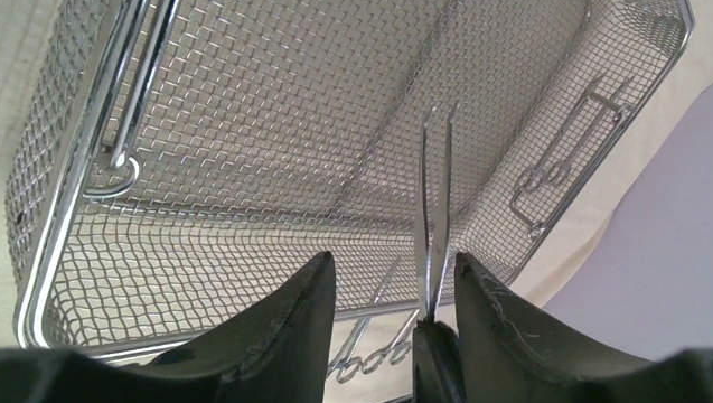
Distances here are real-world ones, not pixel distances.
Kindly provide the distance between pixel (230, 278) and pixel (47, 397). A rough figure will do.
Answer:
About 250 millimeters
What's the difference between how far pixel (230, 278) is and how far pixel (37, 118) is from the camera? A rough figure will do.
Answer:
About 110 millimeters
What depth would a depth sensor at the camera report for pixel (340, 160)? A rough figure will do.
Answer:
About 285 millimeters
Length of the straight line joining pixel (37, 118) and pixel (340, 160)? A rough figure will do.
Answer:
About 152 millimeters
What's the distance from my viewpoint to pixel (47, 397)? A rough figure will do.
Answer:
About 34 millimeters
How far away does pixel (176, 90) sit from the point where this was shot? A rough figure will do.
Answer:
About 201 millimeters
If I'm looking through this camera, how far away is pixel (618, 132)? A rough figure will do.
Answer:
About 345 millimeters
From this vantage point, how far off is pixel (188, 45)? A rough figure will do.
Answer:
About 193 millimeters
